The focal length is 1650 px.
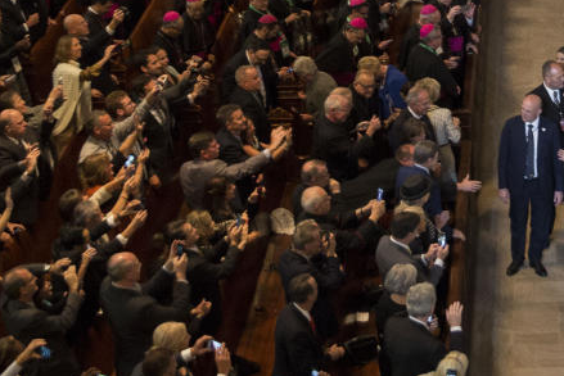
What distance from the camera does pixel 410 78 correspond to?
12.7m

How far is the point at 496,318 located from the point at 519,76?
14.9 ft

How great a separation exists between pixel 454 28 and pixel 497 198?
142 cm

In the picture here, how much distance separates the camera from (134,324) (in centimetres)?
856

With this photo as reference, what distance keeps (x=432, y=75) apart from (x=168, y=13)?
6.73 ft

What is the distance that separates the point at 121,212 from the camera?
967 cm

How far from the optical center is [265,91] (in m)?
12.2

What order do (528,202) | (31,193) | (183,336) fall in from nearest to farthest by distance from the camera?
(183,336) < (31,193) < (528,202)

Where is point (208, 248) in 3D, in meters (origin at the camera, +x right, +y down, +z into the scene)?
(-0.42, 0.34, 9.42)

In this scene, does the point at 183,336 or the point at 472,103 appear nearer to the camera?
the point at 183,336

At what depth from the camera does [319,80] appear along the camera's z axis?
12033mm

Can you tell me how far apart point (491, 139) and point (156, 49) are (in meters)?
3.65

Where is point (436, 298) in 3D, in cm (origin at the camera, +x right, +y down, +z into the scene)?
(86, 62, 939)

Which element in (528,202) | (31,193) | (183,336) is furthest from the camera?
(528,202)

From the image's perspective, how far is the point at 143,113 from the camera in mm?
10894

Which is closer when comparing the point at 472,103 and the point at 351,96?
the point at 351,96

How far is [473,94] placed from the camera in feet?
44.7

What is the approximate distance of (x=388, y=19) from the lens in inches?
552

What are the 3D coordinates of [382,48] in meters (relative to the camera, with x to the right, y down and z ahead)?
(0.80, -1.13, 13.38)

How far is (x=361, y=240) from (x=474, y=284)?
7.74 feet

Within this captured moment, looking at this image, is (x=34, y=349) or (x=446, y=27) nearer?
(x=34, y=349)

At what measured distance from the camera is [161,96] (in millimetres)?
11096

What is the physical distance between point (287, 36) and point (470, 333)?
3.24 m
